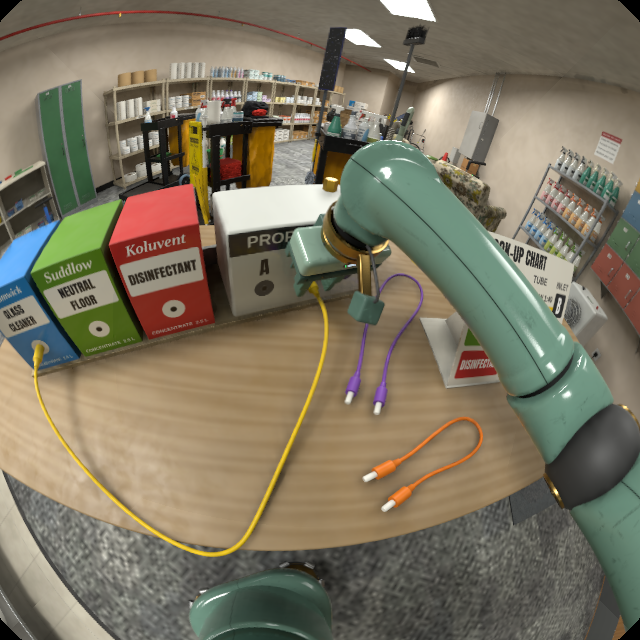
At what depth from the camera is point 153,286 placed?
28.5 centimetres

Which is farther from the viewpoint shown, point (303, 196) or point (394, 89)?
point (394, 89)

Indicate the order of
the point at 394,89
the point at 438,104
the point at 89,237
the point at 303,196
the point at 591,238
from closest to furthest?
the point at 89,237 → the point at 303,196 → the point at 591,238 → the point at 438,104 → the point at 394,89

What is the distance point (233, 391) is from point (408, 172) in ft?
1.02

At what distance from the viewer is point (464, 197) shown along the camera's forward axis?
7.352ft

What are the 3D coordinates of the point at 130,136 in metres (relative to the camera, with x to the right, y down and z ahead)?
(-2.942, -2.849, 2.628)

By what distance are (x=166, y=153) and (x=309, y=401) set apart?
3.59 meters

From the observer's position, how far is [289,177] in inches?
133.51

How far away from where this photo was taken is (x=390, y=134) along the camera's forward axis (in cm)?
124.8

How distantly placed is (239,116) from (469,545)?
297.0 centimetres

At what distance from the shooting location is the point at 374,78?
221.77 inches

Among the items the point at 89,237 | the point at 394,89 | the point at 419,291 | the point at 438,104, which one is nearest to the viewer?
the point at 89,237

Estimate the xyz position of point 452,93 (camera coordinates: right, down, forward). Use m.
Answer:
(3.020, -5.163, 3.883)

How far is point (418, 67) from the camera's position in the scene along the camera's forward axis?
3910 mm

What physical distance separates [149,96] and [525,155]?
550.2 cm

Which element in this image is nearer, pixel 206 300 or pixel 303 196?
pixel 206 300

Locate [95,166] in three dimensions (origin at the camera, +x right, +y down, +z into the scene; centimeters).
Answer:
(-331.8, -226.9, 240.7)

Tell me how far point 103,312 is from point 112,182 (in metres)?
4.47

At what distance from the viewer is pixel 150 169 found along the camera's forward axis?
8.033 ft

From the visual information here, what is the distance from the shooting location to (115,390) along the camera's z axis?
0.28m

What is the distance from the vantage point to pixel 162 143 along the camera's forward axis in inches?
82.51

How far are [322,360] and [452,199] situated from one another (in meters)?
0.24

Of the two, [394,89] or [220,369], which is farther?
[394,89]
